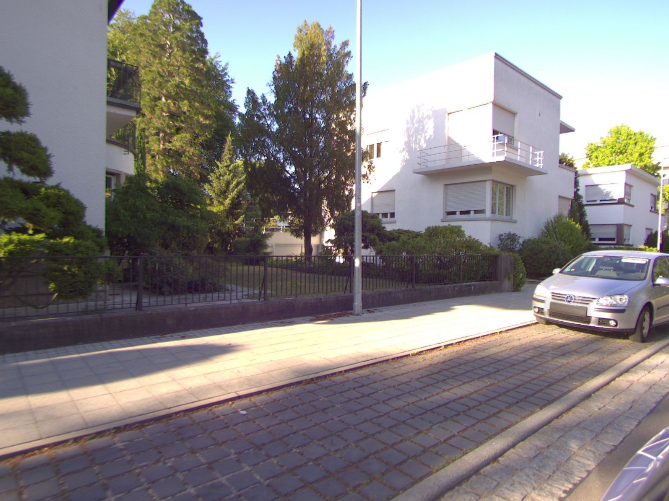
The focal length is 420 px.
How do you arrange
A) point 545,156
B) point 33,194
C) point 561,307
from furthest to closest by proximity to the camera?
point 545,156
point 561,307
point 33,194

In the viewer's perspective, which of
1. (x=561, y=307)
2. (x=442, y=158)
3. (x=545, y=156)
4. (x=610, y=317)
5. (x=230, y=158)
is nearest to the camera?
(x=610, y=317)

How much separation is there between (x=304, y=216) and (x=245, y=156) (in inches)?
123

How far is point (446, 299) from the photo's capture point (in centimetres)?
1046

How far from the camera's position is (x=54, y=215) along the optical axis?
17.7 feet

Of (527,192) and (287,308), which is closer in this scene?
(287,308)

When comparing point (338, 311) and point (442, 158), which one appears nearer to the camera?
point (338, 311)

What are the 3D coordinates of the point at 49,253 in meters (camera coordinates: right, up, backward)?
(-3.67, -0.03, -5.21)

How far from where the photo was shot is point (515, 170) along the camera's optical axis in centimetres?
1980

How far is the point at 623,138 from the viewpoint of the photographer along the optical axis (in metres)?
46.8

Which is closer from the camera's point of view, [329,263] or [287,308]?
[287,308]

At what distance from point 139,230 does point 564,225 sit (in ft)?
63.5

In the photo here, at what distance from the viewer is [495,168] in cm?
1856

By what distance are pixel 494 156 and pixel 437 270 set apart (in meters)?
7.40

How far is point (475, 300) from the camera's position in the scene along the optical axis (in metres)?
10.4

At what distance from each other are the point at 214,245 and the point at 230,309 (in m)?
17.6

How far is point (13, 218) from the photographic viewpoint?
16.1 feet

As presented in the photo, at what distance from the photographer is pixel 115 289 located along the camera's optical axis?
9.69 metres

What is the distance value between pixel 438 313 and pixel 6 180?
776 cm

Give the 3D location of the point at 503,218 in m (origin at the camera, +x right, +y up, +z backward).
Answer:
(7.54, 1.40, -19.05)

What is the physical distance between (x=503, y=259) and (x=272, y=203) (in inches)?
336

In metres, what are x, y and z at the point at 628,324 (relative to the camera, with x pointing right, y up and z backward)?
(4.72, -1.14, -6.91)

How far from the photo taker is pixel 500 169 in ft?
62.3
